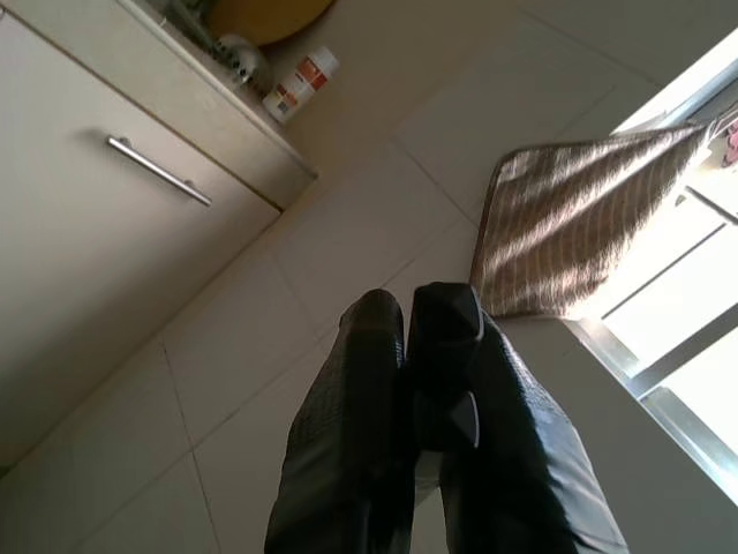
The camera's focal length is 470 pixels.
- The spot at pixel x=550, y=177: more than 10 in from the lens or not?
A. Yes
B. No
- A
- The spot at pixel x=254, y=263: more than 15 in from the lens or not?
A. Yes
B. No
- A
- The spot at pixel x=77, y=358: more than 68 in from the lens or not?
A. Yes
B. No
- B
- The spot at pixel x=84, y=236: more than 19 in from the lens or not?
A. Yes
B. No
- A
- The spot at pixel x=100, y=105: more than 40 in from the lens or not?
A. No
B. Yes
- A
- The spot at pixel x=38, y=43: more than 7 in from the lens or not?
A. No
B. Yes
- B
